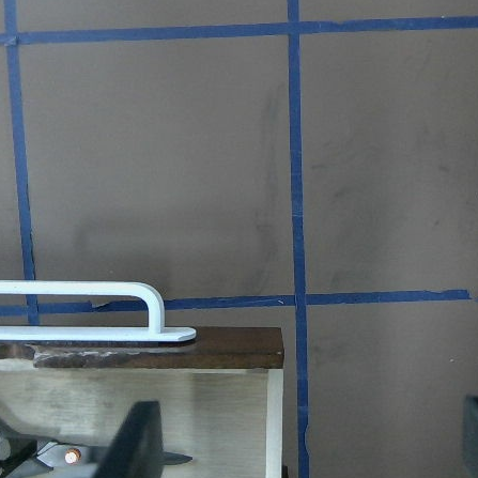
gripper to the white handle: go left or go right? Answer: left
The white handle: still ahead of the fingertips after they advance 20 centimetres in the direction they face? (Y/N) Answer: N.
